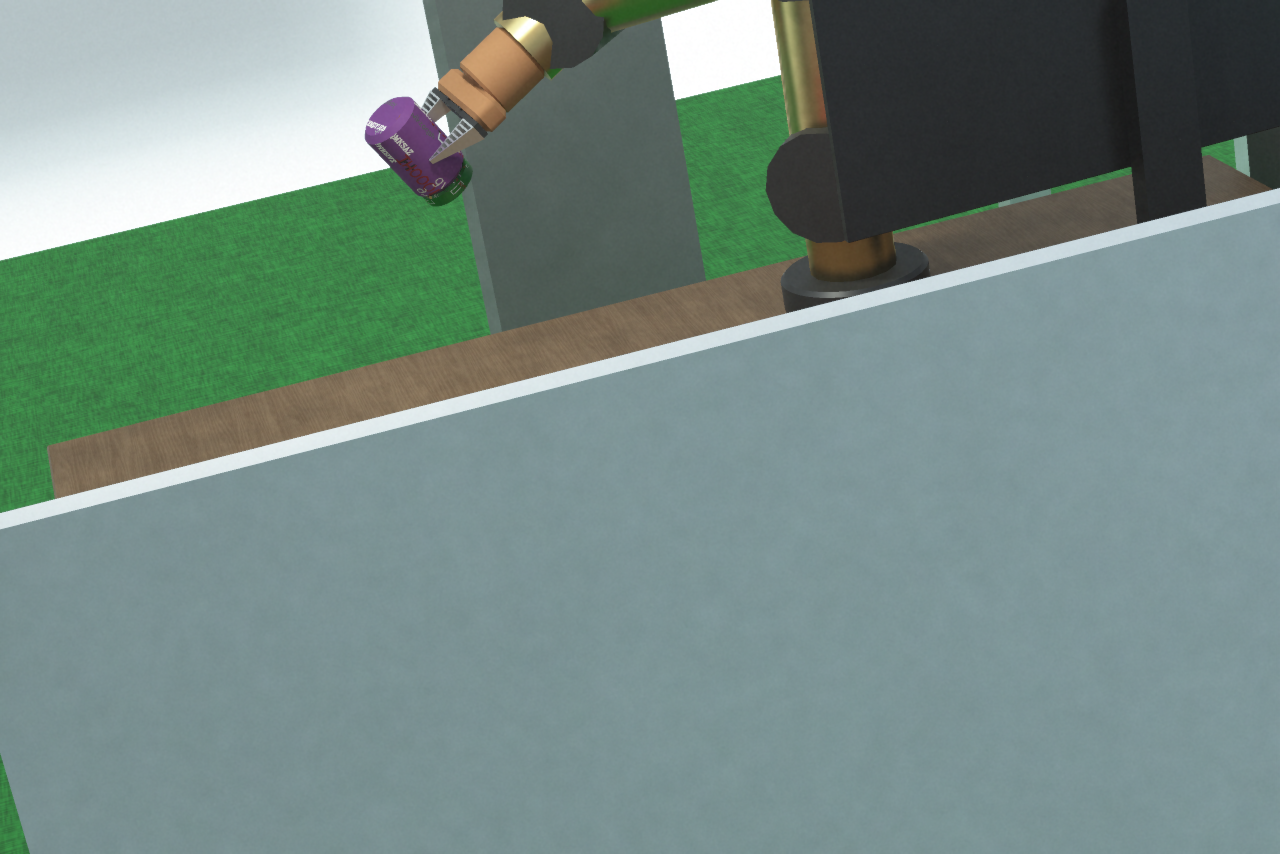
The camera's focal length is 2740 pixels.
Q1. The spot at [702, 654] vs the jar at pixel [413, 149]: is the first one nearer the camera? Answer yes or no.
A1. Yes

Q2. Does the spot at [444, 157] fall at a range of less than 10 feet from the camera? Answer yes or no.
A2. Yes

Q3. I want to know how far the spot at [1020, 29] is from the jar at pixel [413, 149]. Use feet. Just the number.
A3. 2.0

